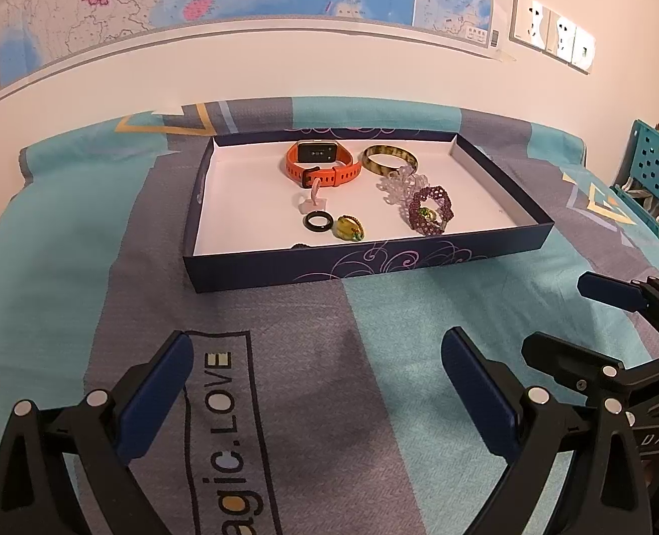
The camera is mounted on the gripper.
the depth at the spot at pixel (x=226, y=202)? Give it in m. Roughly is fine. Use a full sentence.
Measured from the camera, the spot at pixel (x=226, y=202) is 0.25 meters away.
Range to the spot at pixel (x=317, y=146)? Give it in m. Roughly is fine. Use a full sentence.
The spot at pixel (x=317, y=146) is at a depth of 0.30 meters.
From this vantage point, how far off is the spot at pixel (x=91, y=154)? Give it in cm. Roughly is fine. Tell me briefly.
The spot at pixel (x=91, y=154) sits 31 centimeters from the camera.
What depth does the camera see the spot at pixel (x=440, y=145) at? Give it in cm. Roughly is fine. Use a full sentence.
Measured from the camera, the spot at pixel (x=440, y=145) is 35 centimeters away.
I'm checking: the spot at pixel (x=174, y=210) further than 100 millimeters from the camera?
yes
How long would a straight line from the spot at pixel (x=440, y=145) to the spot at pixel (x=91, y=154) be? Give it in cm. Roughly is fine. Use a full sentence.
Taking depth into account, the spot at pixel (x=440, y=145) and the spot at pixel (x=91, y=154) are 47 centimeters apart.
